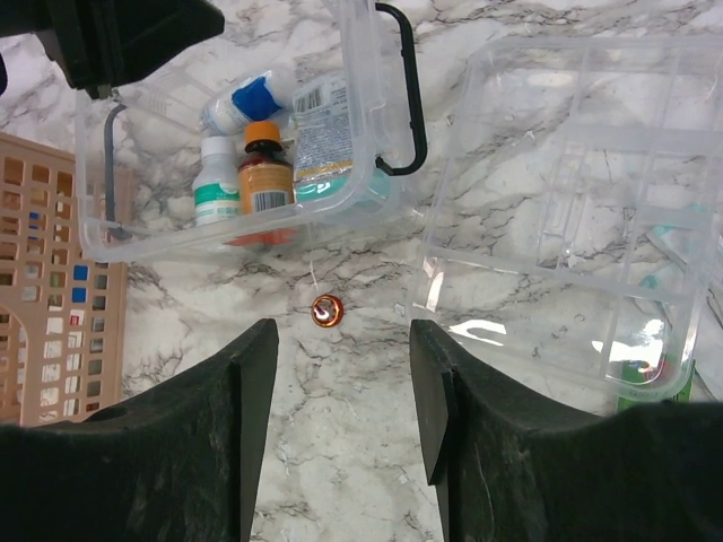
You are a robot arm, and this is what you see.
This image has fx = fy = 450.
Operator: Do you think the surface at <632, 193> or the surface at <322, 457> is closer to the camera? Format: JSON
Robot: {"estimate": "surface at <632, 193>"}
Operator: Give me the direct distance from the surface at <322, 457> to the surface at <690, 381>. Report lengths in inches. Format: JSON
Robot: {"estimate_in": 10.0}
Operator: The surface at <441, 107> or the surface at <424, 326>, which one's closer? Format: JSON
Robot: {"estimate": "surface at <424, 326>"}
